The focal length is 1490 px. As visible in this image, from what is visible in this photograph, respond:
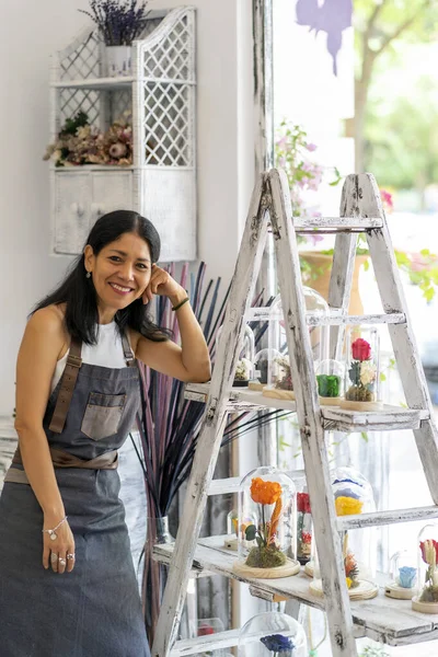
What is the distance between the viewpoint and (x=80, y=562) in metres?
3.77

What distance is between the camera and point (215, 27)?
511cm

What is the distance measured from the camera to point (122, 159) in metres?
5.05

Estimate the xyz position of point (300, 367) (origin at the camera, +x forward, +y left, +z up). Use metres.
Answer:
(3.18, -0.17, -0.08)

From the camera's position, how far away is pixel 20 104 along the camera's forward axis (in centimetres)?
556

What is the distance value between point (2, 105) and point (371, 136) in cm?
160

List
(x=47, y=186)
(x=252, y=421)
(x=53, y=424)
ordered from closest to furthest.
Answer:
(x=53, y=424) < (x=252, y=421) < (x=47, y=186)

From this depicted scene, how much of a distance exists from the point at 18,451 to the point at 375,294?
1.40 meters

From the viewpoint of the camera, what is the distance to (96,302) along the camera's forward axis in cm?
382

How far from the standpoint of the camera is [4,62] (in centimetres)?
550

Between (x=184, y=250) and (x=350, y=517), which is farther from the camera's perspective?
(x=184, y=250)

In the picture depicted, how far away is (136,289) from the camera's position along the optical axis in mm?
3754

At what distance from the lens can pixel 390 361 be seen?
4592mm

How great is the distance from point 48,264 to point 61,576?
2256 millimetres

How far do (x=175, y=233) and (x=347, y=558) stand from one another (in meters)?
2.09

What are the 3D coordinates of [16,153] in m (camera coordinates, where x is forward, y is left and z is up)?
(5.57, 0.75, 0.65)

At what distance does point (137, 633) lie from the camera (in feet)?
12.7

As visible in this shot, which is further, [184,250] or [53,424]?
[184,250]

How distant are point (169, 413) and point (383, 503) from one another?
74 centimetres

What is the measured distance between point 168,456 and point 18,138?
1523 millimetres

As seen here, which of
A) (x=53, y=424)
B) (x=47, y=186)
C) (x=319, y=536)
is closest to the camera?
(x=319, y=536)

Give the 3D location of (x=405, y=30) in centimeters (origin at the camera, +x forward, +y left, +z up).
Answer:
(436, -55, 87)
